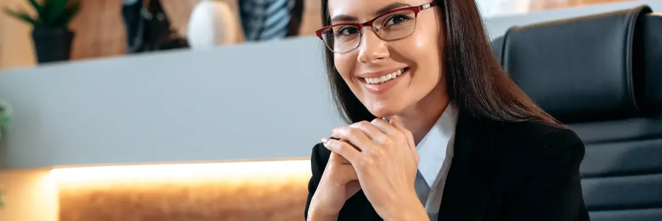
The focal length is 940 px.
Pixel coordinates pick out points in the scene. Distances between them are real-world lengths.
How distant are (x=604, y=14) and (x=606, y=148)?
207mm

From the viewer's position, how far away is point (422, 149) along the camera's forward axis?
1.24 m

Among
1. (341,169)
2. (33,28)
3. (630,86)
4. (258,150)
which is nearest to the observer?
(341,169)

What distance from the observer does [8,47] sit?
2954 millimetres

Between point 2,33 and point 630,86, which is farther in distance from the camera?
point 2,33

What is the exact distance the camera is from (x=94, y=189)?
302cm

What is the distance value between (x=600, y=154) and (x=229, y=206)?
1.49 metres

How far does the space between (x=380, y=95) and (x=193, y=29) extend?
1562mm

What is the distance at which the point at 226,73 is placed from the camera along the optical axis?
7.85 ft

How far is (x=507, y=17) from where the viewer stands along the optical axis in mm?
2042

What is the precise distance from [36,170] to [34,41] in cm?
39

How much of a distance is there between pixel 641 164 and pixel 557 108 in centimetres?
15

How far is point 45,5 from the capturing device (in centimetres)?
282

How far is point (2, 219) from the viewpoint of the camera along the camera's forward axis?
9.47 feet

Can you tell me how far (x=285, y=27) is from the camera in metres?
2.53

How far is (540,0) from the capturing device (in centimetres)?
240

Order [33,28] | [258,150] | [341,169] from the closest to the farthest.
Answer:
[341,169] → [258,150] → [33,28]

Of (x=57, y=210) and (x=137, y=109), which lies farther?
(x=57, y=210)

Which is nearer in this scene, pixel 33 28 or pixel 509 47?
pixel 509 47

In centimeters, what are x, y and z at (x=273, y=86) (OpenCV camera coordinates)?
(-14, -6, 231)

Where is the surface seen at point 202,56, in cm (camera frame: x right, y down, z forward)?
(-33, -14, 243)

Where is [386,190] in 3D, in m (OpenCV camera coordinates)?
(0.06, 0.09, 1.08)

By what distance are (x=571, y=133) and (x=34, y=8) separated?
208 centimetres
